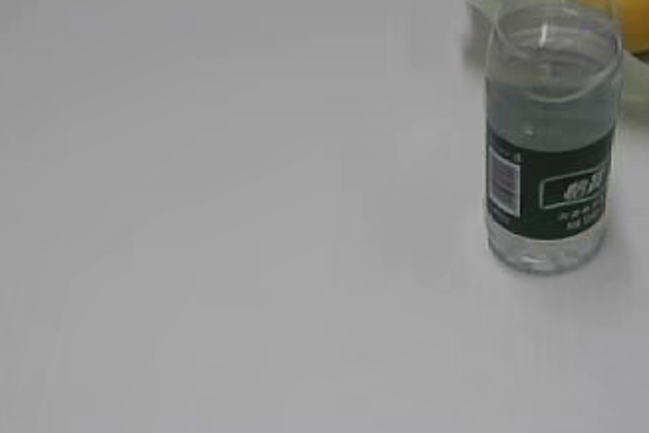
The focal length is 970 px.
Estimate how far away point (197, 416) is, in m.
0.428
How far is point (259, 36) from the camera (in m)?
0.615
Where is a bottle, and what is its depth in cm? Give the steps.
Position in the image: (554, 60)
Opposite edges: (487, 90), (620, 90)
Size in the image = 620 − 487 = 133 px
Real size ≈ 5.6 cm
Depth = focal length × real size ÷ size in the image = 970 × 5.6 ÷ 133 = 40.8 cm
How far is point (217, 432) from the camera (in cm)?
42.2
